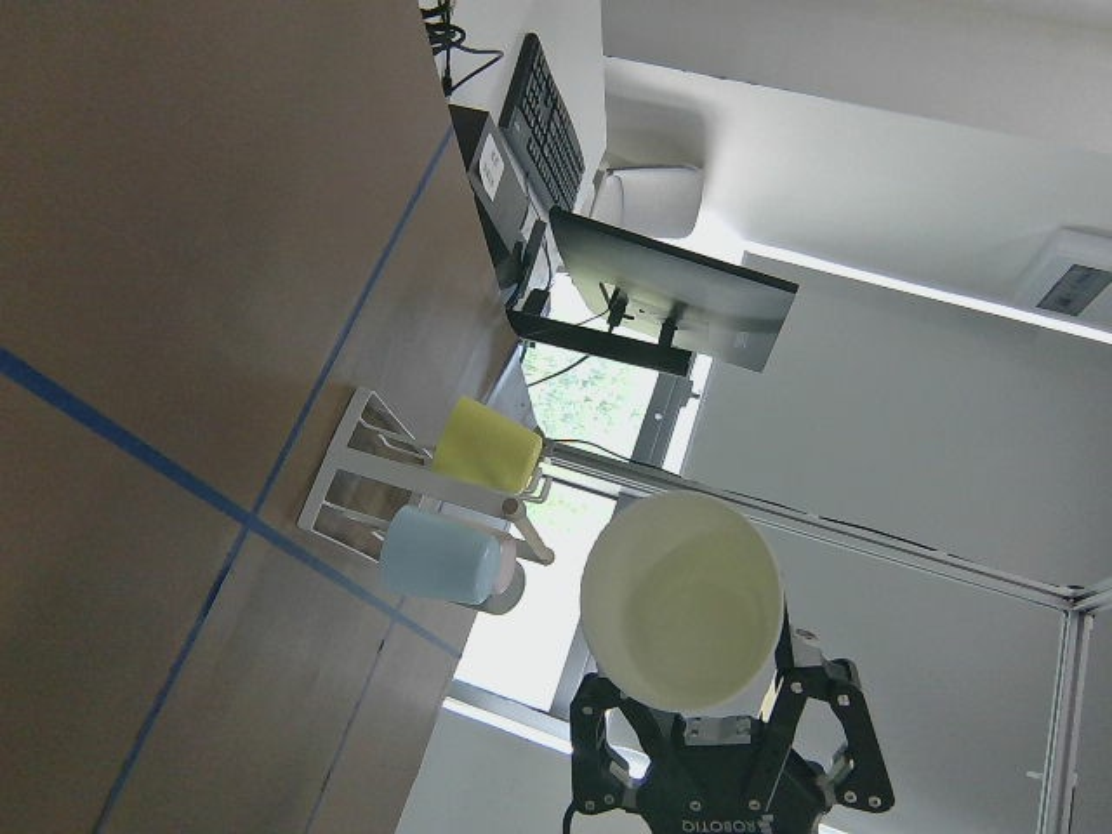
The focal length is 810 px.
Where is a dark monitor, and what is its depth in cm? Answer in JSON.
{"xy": [723, 308], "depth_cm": 108.6}
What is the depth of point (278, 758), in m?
0.765
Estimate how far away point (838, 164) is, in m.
2.329
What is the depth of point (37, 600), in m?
0.424
